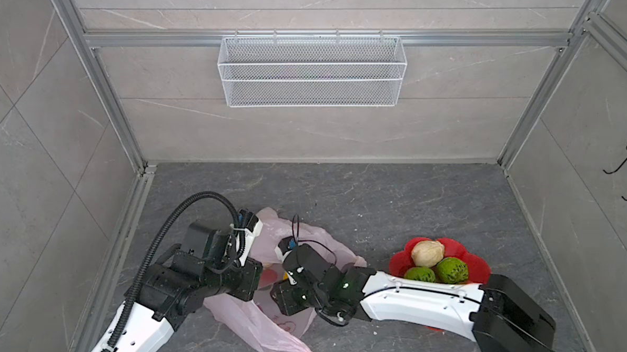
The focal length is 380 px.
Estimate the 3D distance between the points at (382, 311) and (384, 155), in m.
0.76
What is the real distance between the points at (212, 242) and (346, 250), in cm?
36.1
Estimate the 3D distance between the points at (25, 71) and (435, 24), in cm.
91.5
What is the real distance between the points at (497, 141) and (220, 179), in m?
0.88
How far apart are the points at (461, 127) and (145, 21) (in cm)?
91.8
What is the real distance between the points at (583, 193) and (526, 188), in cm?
24.5
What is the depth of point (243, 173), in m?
1.21
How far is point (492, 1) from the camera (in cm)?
89.5
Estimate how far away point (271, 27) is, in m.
0.92
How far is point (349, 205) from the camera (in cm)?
113.1
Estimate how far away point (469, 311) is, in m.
0.48
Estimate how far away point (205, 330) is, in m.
0.89
